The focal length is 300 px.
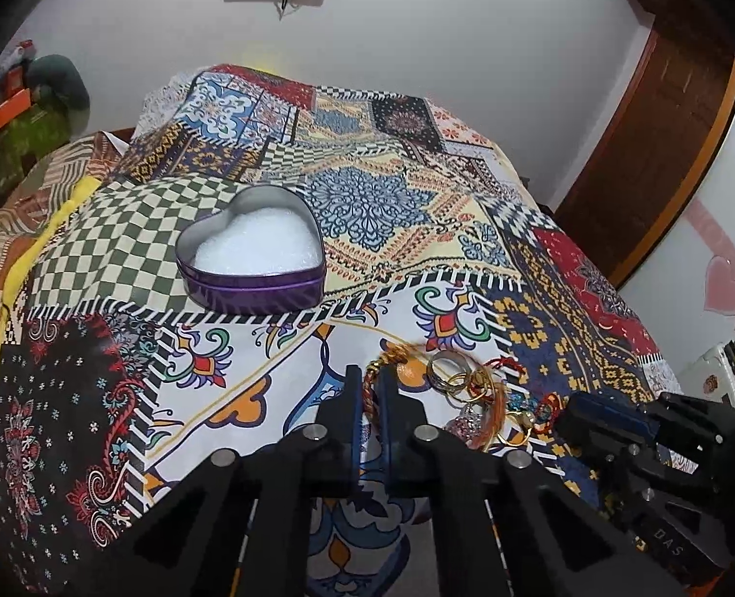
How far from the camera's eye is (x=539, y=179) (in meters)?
1.711

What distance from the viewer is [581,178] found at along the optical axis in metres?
1.565

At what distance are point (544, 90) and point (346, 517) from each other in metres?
1.946

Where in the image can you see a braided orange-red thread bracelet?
(370,374)

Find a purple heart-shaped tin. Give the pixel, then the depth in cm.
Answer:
(250, 251), 18.0 cm

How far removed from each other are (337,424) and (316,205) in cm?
21.0

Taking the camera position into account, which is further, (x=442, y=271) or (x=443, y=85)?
(x=443, y=85)

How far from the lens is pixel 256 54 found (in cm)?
87.9

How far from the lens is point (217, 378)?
141 millimetres

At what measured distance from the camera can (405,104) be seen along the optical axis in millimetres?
626

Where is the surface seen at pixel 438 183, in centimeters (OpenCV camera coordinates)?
(7.5, -12.1, 29.2)

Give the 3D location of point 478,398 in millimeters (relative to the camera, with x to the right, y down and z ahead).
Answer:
(53, 48, 130)

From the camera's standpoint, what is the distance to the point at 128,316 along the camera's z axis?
5.72 inches

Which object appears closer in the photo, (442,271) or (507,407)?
(507,407)

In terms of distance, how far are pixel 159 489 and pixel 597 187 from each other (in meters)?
2.257

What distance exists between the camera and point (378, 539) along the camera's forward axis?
0.077 m

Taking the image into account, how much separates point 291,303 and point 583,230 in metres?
2.090

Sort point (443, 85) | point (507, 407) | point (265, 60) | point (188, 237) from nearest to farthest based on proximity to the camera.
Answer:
point (507, 407)
point (188, 237)
point (265, 60)
point (443, 85)

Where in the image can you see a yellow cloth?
(54, 228)

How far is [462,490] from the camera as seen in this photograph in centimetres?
5.7
